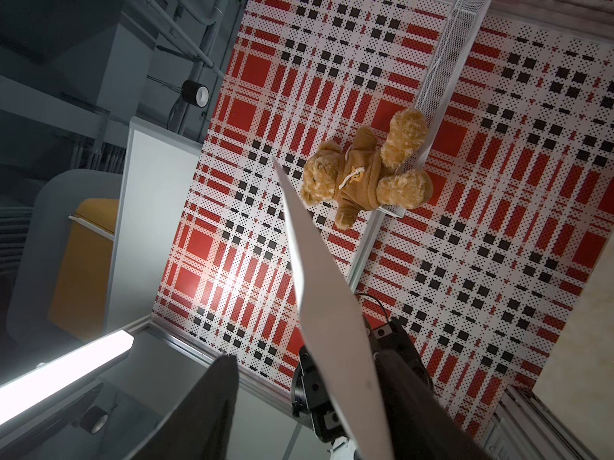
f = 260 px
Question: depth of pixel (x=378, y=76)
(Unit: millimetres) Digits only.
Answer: 637

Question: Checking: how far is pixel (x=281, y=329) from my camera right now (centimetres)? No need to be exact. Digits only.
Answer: 71

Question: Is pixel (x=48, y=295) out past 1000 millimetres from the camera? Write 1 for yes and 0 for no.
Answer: 1

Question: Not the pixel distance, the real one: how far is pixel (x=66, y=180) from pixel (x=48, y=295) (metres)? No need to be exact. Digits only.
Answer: 0.65

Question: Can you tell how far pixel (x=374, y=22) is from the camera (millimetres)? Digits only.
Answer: 634

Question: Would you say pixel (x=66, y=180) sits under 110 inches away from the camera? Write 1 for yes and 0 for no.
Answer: 1

